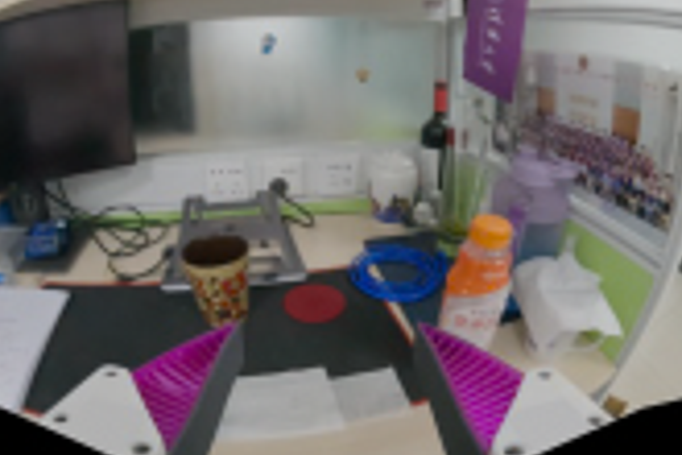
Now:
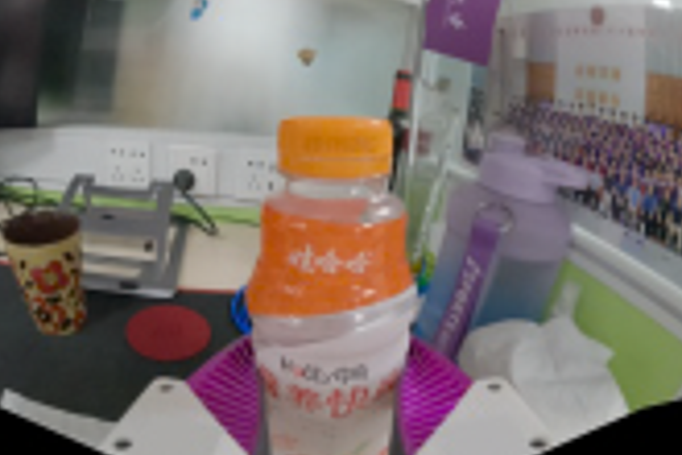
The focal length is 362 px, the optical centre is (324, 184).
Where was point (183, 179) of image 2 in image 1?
[279, 186]
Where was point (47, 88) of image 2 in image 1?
[135, 127]
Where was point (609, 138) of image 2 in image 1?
[590, 143]
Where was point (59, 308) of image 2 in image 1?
[238, 305]
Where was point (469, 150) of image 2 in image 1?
[497, 142]
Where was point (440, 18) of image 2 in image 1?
[475, 61]
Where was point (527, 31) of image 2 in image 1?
[536, 63]
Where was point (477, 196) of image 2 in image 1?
[511, 188]
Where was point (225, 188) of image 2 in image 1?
[311, 188]
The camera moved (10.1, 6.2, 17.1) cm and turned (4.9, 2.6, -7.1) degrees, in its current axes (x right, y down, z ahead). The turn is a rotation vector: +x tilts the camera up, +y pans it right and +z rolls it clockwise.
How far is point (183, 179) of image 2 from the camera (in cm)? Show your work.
Same point in image 1: (279, 186)
Lens distortion: too large to triangulate
Depth by eye: about 56.2 cm
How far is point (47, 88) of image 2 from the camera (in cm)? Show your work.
Same point in image 1: (135, 127)
Lens distortion: too large to triangulate
Depth by eye: about 50.3 cm
